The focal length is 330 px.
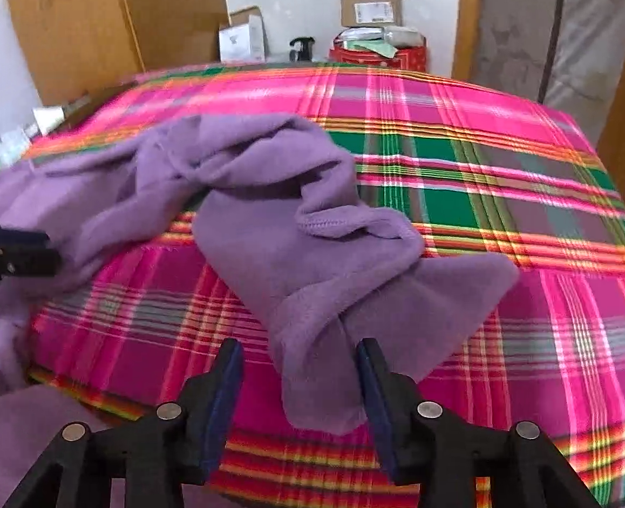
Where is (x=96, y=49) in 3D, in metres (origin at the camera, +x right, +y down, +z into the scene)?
(-0.729, -0.704, 0.797)

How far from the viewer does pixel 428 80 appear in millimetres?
359

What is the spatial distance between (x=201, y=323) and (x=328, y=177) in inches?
3.98

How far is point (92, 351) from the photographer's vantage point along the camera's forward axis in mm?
143

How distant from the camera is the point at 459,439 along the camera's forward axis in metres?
0.062

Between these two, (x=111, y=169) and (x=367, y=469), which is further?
(x=111, y=169)

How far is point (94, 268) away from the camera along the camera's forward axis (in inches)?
6.77

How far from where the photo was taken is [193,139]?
0.679 feet

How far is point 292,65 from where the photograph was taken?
1.337ft

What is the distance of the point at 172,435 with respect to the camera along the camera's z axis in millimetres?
66

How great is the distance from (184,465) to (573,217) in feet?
0.919

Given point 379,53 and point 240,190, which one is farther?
point 379,53

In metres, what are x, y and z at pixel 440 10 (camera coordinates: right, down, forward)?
(0.468, -0.883, 0.902)

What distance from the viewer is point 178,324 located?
154 mm

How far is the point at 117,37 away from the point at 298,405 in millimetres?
1162

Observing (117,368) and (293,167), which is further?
(293,167)

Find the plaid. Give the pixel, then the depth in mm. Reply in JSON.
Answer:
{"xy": [494, 149], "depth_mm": 255}

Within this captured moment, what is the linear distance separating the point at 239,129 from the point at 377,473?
0.649 ft
